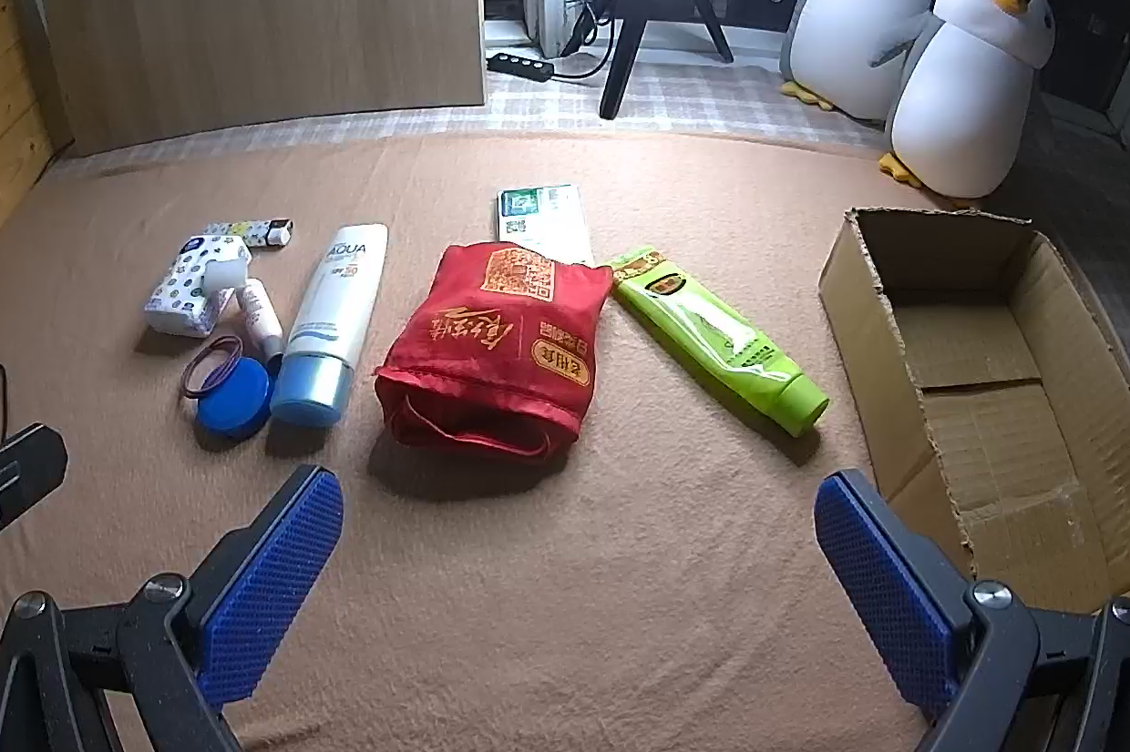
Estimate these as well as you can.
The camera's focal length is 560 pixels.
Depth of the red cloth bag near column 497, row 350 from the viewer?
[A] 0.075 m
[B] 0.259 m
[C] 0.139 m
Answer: B
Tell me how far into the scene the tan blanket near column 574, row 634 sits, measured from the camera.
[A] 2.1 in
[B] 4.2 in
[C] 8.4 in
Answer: C
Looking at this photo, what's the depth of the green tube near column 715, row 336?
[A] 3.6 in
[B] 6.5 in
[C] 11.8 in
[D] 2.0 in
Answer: C
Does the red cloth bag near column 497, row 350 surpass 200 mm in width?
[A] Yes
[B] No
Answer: B
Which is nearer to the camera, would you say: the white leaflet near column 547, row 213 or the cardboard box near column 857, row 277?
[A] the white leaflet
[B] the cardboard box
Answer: B
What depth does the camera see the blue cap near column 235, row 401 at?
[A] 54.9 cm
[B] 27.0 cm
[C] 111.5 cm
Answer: B
